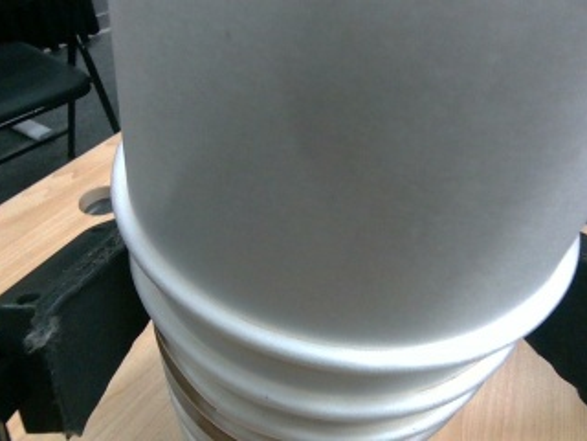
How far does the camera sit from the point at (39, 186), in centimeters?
45.0 cm
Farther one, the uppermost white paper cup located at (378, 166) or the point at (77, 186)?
the point at (77, 186)
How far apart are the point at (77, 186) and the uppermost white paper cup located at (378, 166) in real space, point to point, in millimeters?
490 mm
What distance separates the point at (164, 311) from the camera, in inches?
2.5 in
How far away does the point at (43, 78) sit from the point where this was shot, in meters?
1.022 m
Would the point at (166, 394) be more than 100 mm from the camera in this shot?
yes
